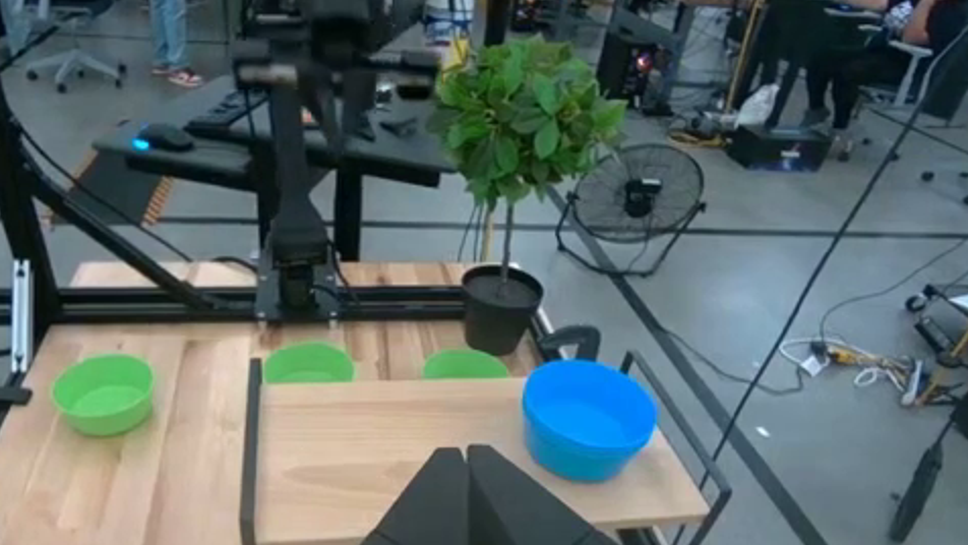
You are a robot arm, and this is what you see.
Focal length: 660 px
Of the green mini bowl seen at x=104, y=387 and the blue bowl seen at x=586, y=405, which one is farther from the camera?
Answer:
The green mini bowl
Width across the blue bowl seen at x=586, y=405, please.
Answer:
Roughly 114 millimetres
